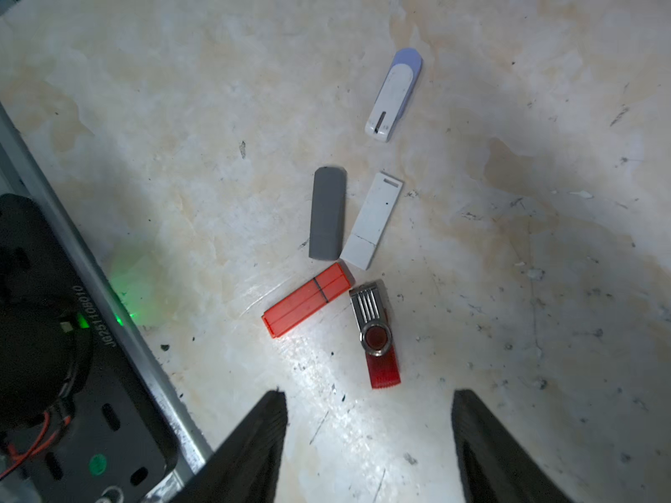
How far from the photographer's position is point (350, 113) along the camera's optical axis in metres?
0.184

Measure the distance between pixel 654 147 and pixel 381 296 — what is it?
18.7 centimetres

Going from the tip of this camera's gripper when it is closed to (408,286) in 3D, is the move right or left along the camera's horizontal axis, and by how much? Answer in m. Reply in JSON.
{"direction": "right", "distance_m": 0.033}

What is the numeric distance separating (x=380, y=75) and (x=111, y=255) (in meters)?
0.208

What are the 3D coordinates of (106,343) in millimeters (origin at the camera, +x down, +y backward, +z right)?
(51, -181, -137)

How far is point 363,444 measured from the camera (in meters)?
0.163

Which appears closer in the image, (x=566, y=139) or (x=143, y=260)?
(x=566, y=139)

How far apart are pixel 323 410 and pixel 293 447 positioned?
0.086ft

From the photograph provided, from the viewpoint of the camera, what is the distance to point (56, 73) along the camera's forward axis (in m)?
0.216

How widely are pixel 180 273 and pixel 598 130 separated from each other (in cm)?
27.5

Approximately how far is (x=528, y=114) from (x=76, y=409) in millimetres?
317

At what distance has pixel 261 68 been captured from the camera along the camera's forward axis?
19.6 centimetres

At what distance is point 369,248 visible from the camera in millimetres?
170

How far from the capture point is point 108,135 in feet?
0.673

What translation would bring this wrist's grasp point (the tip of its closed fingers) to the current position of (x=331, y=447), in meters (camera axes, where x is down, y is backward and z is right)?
(0.057, -0.071, -0.013)

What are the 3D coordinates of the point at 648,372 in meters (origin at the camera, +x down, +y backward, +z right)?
(0.063, -0.146, 0.176)

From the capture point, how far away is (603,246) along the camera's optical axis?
0.510 feet

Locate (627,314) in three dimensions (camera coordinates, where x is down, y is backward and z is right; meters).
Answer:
(0.034, -0.150, 0.169)

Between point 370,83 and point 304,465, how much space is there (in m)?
0.224

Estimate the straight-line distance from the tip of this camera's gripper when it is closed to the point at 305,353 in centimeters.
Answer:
8.4

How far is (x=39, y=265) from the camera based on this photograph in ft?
0.615

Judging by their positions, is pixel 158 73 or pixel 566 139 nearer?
pixel 566 139

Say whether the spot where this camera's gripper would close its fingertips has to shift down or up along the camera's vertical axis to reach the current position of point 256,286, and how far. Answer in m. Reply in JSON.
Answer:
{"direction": "up", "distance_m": 0.029}

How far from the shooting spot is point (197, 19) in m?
0.206
